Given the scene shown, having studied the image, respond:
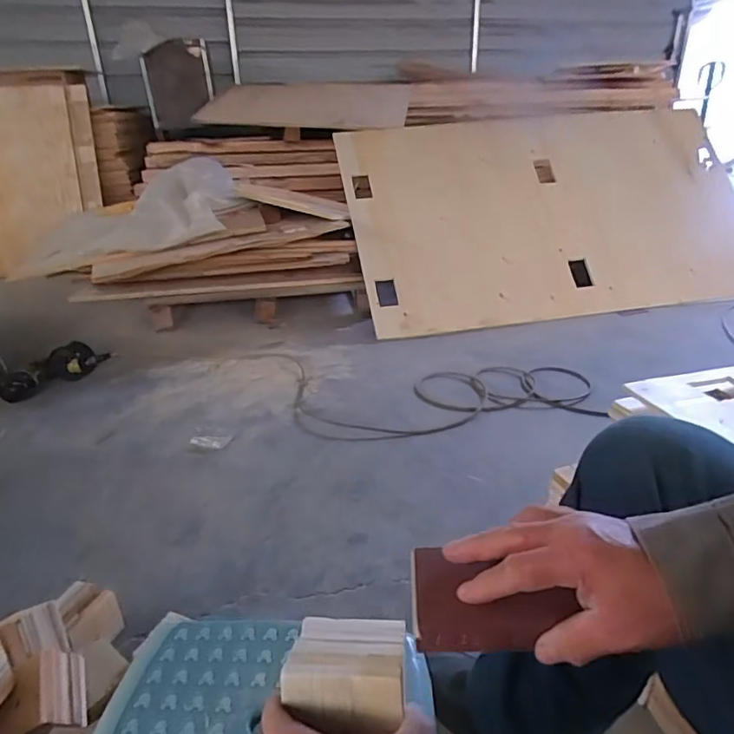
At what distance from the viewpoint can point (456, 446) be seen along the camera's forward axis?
1440 mm

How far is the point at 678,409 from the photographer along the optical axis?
1.158 m

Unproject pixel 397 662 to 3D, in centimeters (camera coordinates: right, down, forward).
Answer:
(2.4, 23.1, 40.5)

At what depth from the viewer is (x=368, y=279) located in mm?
2393

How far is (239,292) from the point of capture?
7.682 feet

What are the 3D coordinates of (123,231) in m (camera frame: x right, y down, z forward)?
(-0.939, -0.524, 1.999)

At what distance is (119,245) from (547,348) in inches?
67.48

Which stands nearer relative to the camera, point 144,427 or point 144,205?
point 144,427

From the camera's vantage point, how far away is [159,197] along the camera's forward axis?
2.012 metres

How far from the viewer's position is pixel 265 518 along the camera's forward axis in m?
1.175

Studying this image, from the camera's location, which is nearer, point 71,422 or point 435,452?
point 435,452

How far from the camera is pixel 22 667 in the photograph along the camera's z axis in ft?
2.332

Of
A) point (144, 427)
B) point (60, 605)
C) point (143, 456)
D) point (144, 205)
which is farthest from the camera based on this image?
point (144, 205)

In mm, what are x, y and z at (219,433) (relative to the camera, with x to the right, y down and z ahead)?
(-432, 195, 1520)

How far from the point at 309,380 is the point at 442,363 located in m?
0.493

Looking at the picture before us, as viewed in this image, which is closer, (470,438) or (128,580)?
(128,580)

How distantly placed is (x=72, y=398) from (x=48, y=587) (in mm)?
880

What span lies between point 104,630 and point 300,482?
0.521m

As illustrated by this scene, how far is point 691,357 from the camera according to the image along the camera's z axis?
211.3 cm

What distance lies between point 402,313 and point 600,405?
914 millimetres

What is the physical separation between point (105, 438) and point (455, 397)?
1.093 m

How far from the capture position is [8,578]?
1062 mm

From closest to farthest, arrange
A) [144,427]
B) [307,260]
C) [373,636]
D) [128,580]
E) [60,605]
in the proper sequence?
[373,636]
[60,605]
[128,580]
[144,427]
[307,260]
